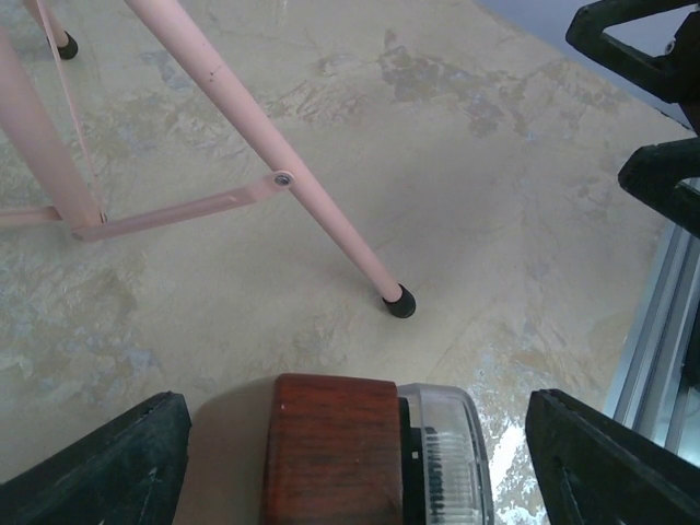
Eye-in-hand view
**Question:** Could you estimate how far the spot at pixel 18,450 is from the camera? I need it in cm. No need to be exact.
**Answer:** Approximately 23 centimeters.

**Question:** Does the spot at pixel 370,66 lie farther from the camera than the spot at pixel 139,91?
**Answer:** Yes.

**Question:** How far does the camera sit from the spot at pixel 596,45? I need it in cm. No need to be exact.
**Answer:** Approximately 19 centimeters.

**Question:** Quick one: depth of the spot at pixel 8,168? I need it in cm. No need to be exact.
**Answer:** Approximately 31 centimeters.

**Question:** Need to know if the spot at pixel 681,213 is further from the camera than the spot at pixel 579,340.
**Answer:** No.

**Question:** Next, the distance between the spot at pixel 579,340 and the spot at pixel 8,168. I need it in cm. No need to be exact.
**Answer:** Approximately 45 centimeters.

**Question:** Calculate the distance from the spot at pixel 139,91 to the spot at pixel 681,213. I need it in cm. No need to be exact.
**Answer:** Approximately 39 centimeters.

